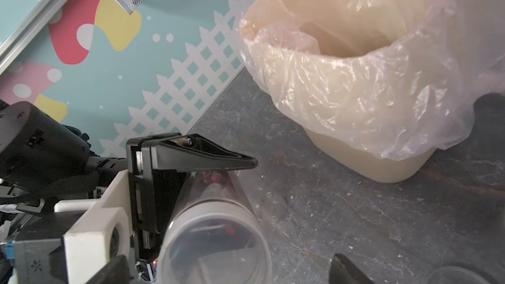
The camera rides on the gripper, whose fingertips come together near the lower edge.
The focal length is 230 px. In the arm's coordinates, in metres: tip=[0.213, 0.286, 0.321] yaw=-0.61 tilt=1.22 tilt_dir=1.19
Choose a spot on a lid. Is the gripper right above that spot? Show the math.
Lid: at (214, 263)
Where the gripper would land: (253, 282)
Gap right in the picture ≈ -0.015 m
Gap up in the picture ≈ 0.007 m
Picture right, in the arm's axes = (cos(yaw), sin(yaw)) = (cos(-0.61), sin(-0.61)) = (0.820, -0.573)
Picture up, in the arm's axes = (-sin(yaw), cos(yaw)) = (0.573, 0.820)
Move = gap right * picture right + gap up * picture up = -0.015 * (0.820, -0.573) + 0.007 * (0.573, 0.820) = (-0.008, 0.014) m
Goal = tip + move = (0.213, 0.286) + (-0.008, 0.014) = (0.205, 0.300) m
Length of the move = sqrt((-0.008)^2 + 0.014^2) = 0.016 m
Lined up (within 0.02 m)? 0.016 < 0.02, so yes
